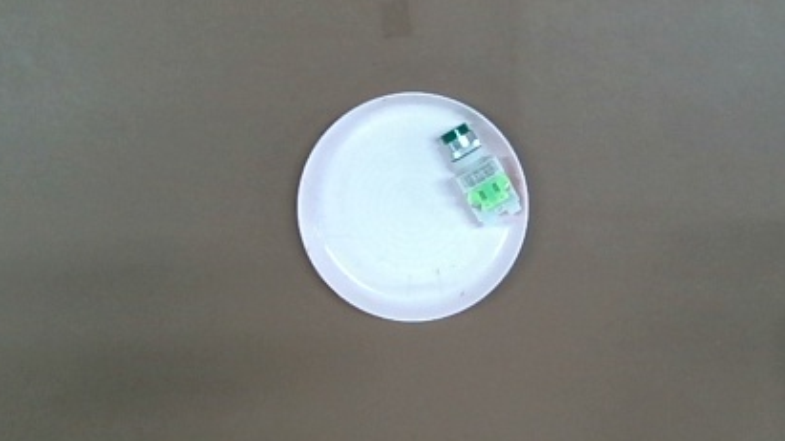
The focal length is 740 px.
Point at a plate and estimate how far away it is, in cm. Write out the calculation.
Location: (390, 231)
Edges: (413, 94), (413, 321)
Size in pixels = 321 − 94 = 227 px
Actual size ≈ 18.5 cm
Distance = focal length × actual size / size in pixels = 740 × 18.5 / 227 = 60.3 cm
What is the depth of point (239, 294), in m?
0.612
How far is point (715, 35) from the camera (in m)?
0.604
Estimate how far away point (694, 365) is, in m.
0.633
